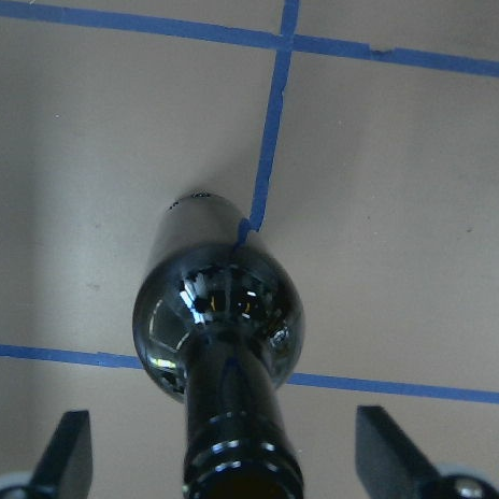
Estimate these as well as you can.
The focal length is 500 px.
the bottle at 219,307 camera range (mm):
183
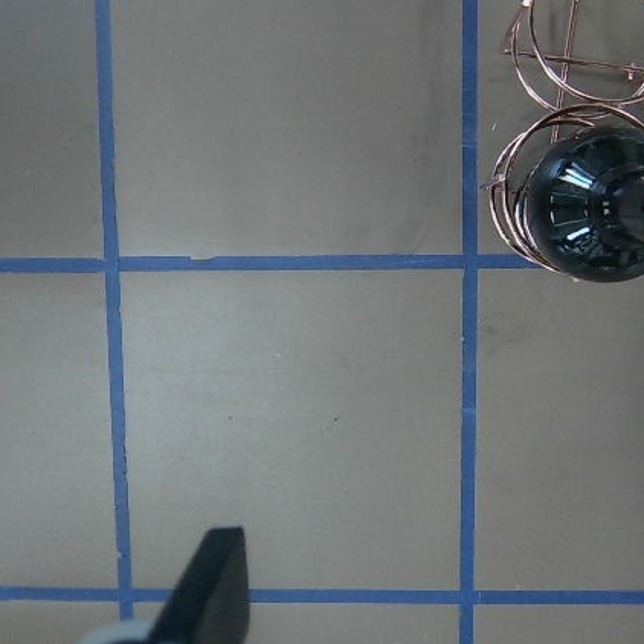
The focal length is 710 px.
the basket at 632,2 camera range (mm):
464
